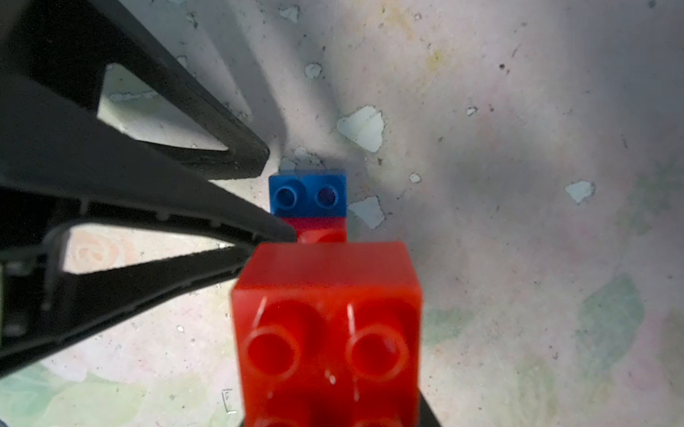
Range to the spot at pixel (157, 226) (mm)? Roughly is fine. Tell me briefly.
=> From the lens, the spot at pixel (157, 226) is about 81 millimeters away.
Range to the spot at pixel (19, 347) (mm)? Roughly is fine. Tell me briefly.
=> From the lens, the spot at pixel (19, 347) is about 77 millimeters away.
Range to the spot at pixel (549, 282) (mm)? Roughly is fine. Tell me briefly.
=> From the lens, the spot at pixel (549, 282) is about 167 millimeters away.
